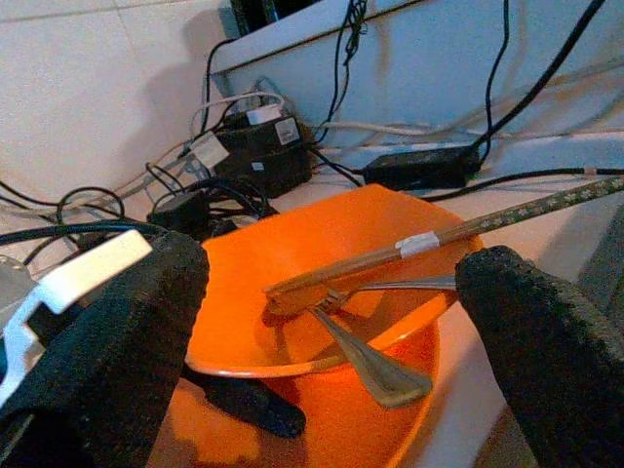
**Question:** Which object lies further away from the lens, the desk at (531, 240) or the metal spoon at (366, 361)?
Options: the metal spoon | the desk
**Answer:** the desk

**Question:** Tell me which of the power strip at (253, 146) and the point at (197, 267) is more distant from the lens.
Options: the power strip at (253, 146) | the point at (197, 267)
**Answer:** the power strip at (253, 146)

**Question:** I'm trying to figure out how much farther back the point at (585, 279) is than the point at (205, 257). Any idea?
Options: 4 in | 6 in
**Answer:** 6 in

**Question:** Determine whether the point at (448, 253) or the orange bowl at (292, 253) is closer to the camera.
Options: the point at (448, 253) | the orange bowl at (292, 253)
**Answer:** the point at (448, 253)

**Question:** Which is farther out, the point at (485, 440) or the point at (366, 295)?
Options: the point at (366, 295) | the point at (485, 440)
**Answer:** the point at (366, 295)

**Question:** What's the range from the camera to the point at (274, 15)?
Options: 24 in | 43 in | 14 in | 8 in
**Answer:** 24 in

**Question:** Kindly provide the distance between the point at (205, 257) and the orange bowl at (292, 253).
Options: 9 in | 13 in
**Answer:** 9 in

